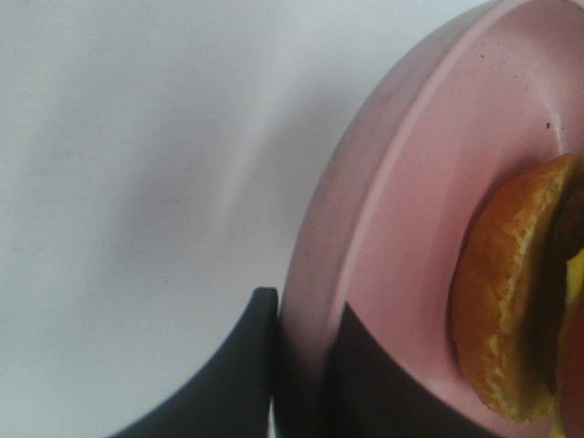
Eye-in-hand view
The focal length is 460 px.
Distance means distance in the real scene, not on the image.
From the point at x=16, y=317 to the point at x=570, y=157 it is 21.1 cm.
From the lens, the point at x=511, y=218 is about 15.4 cm away.
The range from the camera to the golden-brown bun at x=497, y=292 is 14.8 cm.
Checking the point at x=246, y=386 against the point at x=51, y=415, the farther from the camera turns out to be the point at x=51, y=415.
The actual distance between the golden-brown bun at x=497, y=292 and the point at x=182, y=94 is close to 15.6 cm.
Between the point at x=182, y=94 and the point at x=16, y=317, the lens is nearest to the point at x=16, y=317.
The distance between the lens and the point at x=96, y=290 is 19.3 cm.
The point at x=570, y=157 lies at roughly 15.8 cm from the camera.
